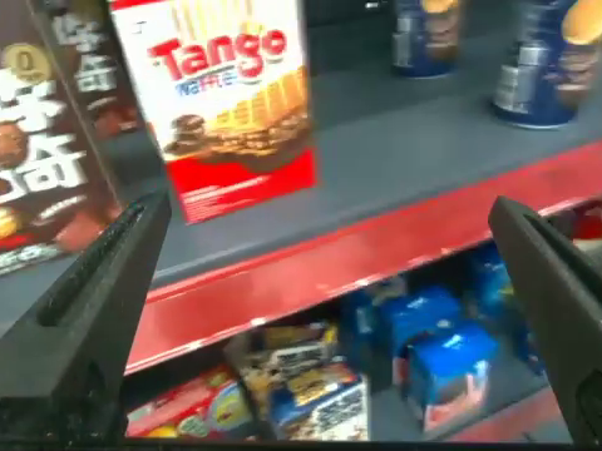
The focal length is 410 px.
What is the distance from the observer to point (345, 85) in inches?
18.46

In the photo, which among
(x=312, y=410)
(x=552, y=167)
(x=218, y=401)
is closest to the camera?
(x=552, y=167)

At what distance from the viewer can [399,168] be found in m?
0.32

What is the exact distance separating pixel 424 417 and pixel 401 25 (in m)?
0.47

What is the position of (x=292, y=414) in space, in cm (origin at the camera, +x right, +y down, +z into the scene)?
(-0.9, 19.9, 43.1)

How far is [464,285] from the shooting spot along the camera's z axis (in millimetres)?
676

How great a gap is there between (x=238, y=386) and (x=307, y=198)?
0.36 m

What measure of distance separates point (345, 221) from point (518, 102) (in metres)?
0.19

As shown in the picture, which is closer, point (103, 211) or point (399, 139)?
point (103, 211)

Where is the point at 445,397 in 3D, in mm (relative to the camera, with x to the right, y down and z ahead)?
(181, 215, 510)

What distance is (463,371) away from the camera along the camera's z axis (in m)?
0.49

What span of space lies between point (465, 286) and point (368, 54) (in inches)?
15.62

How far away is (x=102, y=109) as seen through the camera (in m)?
0.40

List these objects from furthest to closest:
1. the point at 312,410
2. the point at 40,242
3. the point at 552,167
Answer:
1. the point at 312,410
2. the point at 552,167
3. the point at 40,242

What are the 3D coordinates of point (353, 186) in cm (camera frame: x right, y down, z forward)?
(3.8, -2.9, 30.2)

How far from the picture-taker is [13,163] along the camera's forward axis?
0.22 m

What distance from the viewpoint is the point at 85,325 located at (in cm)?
7.7

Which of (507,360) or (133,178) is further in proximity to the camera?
(507,360)

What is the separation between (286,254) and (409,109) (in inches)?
9.01

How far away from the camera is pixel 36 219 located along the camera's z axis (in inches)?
9.61

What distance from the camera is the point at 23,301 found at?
242mm

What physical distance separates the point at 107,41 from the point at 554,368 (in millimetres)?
420

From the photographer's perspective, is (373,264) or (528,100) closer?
(373,264)
